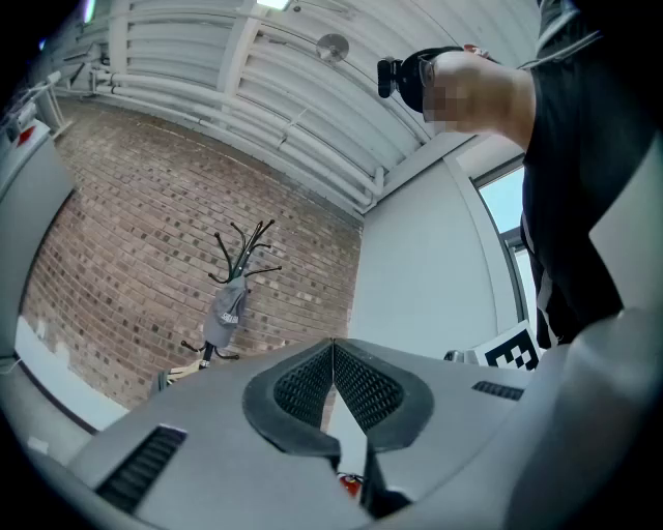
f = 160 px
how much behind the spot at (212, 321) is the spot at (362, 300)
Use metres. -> 0.87
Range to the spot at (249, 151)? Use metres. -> 1.22
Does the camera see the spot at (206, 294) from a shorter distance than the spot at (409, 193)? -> Yes.
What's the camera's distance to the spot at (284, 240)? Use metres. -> 1.21
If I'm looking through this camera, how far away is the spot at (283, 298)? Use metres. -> 1.07
